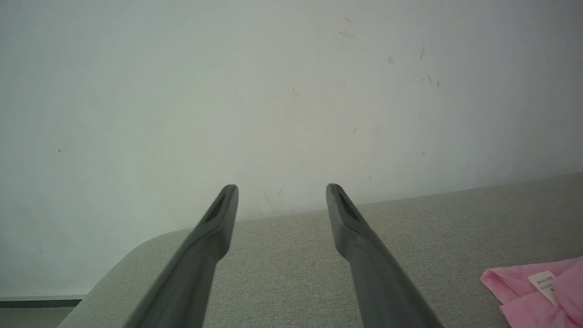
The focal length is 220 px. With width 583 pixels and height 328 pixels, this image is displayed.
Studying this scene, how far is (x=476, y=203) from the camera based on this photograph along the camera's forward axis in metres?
0.346

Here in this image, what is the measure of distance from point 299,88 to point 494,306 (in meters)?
0.439

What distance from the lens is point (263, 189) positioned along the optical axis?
583 mm

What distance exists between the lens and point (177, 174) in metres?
0.562

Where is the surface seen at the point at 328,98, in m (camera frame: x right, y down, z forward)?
(0.080, -0.127, 0.482)

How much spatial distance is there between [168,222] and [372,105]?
62.3 cm

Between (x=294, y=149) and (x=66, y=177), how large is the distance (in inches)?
23.32

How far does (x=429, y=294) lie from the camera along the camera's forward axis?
0.754 ft

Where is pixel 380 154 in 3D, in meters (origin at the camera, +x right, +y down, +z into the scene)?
(0.216, -0.005, 0.542)

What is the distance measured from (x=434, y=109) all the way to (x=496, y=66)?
145mm

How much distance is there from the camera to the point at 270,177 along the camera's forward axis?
0.571m

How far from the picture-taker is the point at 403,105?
48.6cm

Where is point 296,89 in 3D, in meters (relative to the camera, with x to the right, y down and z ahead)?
(0.011, -0.144, 0.476)

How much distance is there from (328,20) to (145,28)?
1.194 feet

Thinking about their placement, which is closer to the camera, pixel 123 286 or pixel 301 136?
pixel 123 286

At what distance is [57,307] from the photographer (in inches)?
28.27

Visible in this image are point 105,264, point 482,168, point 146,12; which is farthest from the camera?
point 105,264

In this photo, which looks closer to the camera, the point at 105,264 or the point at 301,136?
the point at 301,136

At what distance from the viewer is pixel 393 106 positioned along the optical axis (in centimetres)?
48.7

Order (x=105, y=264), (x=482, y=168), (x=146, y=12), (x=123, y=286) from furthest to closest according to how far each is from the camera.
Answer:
(x=105, y=264) > (x=482, y=168) > (x=146, y=12) > (x=123, y=286)

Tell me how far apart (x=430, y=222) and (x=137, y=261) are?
516 millimetres

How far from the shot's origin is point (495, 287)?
0.211 metres
